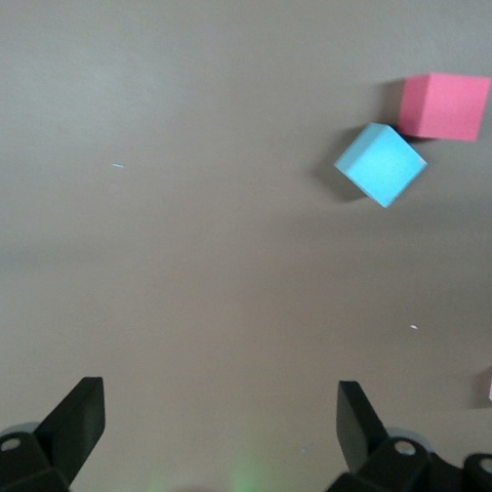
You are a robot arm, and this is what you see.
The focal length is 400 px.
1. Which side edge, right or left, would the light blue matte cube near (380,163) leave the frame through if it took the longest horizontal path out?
left
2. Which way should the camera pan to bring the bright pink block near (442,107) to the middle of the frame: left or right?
right
